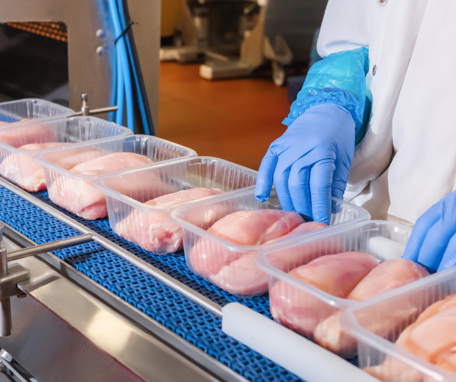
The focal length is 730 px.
What distance is the clear plastic tray at (231, 250) from the camera at?
The clear plastic tray at (231, 250) appears at a camera distance of 770 mm.
Please work out how wide the blue disposable sleeve cover is.
The blue disposable sleeve cover is roughly 147 mm across.
How broad is the blue nitrile glove at (310, 161)?
The breadth of the blue nitrile glove at (310, 161) is about 105 mm.
Give me the range from the camera to the blue disposable sleeve cover.
The blue disposable sleeve cover lies at roughly 1020 mm from the camera.
From end to end, how long is the clear plastic tray at (231, 250)?
Lengthwise, the clear plastic tray at (231, 250) comes in at around 210 mm.
